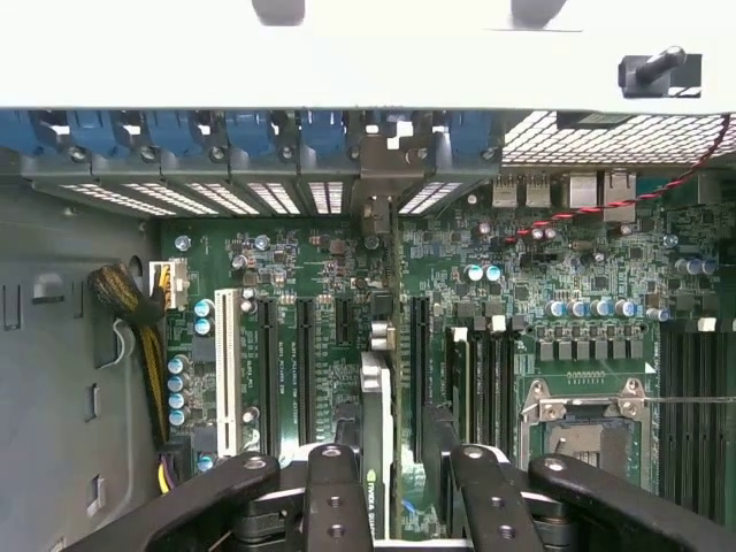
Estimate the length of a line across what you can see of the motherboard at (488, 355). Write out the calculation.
Actual span: about 31.1 cm
Opposite edges: (168, 370), (727, 345)
Span in the image = sqrt((727 - 168)^2 + (370 - 345)^2) = 560 px
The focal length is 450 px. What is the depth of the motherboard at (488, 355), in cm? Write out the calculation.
Depth = focal length * actual span / span in the image = 450 * 31.1 / 560 = 25.0 cm
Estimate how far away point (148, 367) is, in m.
0.227
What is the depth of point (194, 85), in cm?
9.3
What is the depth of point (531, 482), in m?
0.099
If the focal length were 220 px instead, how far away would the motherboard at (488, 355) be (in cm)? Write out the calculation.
Depth = focal length * actual span / span in the image = 220 * 31.1 / 560 = 12.2 cm
